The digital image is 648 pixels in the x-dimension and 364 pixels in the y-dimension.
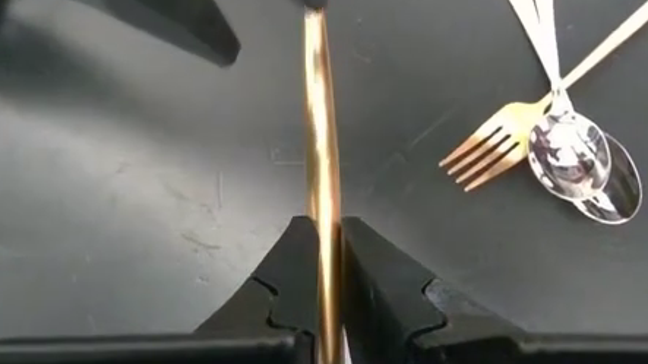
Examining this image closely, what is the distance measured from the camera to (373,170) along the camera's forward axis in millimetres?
280

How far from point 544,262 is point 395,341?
0.215m

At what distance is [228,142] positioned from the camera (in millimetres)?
306

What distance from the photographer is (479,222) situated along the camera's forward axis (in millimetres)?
263

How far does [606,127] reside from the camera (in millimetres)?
254

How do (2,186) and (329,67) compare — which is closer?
(329,67)

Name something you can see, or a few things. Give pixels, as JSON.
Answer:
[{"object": "slim copper knife", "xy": [315, 94]}]

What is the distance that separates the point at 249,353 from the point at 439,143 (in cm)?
25.1

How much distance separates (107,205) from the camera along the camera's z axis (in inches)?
12.67

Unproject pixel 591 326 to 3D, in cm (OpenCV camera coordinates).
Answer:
(13.0, 7.0, 24.5)

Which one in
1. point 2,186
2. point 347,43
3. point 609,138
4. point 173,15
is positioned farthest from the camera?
point 2,186

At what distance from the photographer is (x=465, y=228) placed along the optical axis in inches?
10.39

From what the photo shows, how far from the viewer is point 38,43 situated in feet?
1.179

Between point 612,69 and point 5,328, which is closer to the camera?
point 612,69

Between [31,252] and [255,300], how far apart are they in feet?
1.106

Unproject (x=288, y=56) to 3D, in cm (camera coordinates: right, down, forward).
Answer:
(-2.3, -8.2, 30.3)

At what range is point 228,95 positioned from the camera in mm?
310

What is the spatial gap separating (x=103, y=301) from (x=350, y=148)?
195 millimetres
